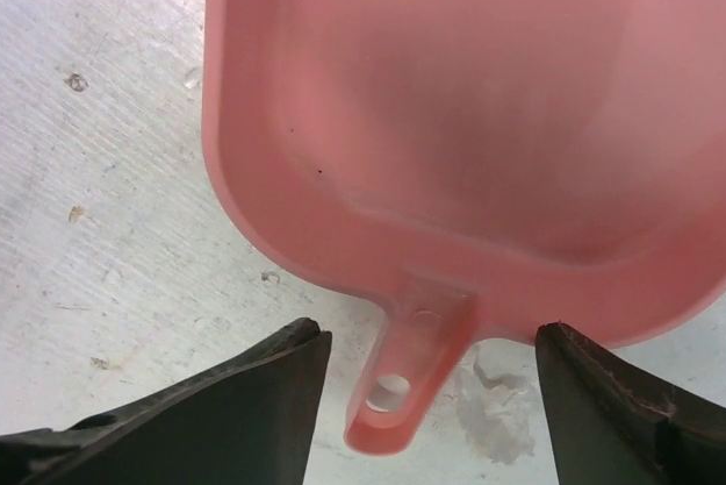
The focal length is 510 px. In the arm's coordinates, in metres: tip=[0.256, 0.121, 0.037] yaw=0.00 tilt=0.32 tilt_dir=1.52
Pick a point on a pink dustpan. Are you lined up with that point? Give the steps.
Pink dustpan: pixel (517, 157)
Spot straight below the gripper: (429, 297)
Offset right in the image ~ 0.027 m
Offset up in the image ~ 0.041 m
Image right, in the arm's axes = (cos(yaw), sin(yaw)) = (cos(0.00), sin(0.00)) = (1.000, 0.000)
Image up, in the arm's axes = (-sin(yaw), cos(yaw)) = (0.000, 1.000)
Move = offset right * image right + offset up * image up = 0.027 * (1.000, 0.000) + 0.041 * (0.000, 1.000) = (0.027, 0.041) m
New position = tip + move = (0.256, 0.121) + (0.027, 0.041) = (0.283, 0.162) m
Distance to move = sqrt(0.027**2 + 0.041**2) = 0.049 m
Lined up (within 0.02 m)? 0.049 >= 0.02, so no
